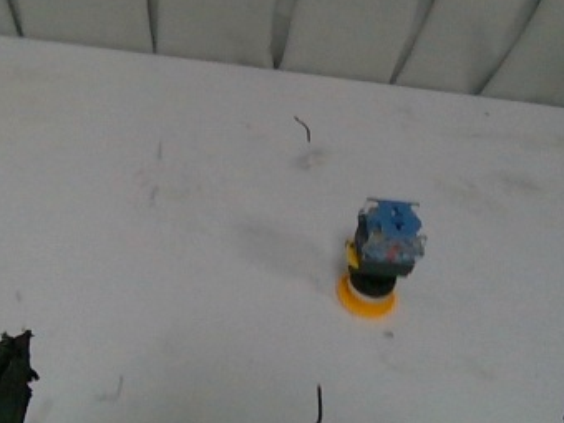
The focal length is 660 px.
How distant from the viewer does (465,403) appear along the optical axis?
391mm

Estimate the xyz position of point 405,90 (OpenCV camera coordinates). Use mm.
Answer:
(115, -114, 629)

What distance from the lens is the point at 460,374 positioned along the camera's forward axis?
40.6 cm

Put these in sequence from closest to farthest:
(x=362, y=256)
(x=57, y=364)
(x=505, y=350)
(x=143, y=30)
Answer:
(x=57, y=364) < (x=362, y=256) < (x=505, y=350) < (x=143, y=30)

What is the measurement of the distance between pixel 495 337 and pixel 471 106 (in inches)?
10.50

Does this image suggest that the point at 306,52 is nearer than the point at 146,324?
No

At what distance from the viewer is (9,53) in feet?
1.863

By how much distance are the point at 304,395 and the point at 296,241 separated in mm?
121

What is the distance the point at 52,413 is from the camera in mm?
339

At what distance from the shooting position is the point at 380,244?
38.0 centimetres

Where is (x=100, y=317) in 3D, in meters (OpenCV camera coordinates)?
(-0.109, 0.063, 0.388)

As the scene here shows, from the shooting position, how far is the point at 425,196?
521 mm

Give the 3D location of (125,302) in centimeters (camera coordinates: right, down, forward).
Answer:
(-9.6, 5.6, 40.0)

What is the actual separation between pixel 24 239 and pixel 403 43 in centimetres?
36.1

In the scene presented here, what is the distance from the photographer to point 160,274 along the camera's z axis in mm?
421

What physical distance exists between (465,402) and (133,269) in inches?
8.48

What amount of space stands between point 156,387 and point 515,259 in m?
0.275

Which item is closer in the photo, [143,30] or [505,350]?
[505,350]

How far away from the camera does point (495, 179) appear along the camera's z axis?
0.552m

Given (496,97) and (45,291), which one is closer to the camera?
(45,291)

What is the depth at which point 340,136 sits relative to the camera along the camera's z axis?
21.98 inches

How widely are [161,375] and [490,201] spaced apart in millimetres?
299

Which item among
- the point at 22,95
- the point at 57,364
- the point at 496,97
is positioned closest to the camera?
the point at 57,364
